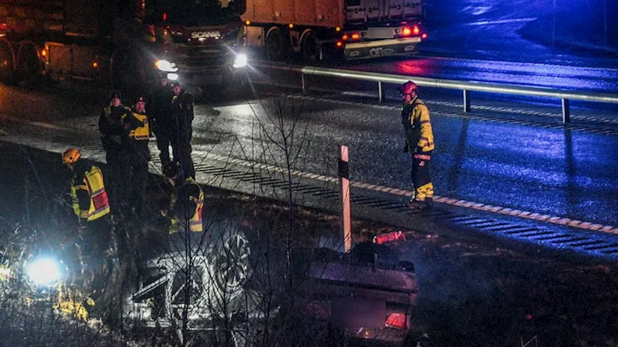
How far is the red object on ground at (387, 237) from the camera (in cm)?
950.8
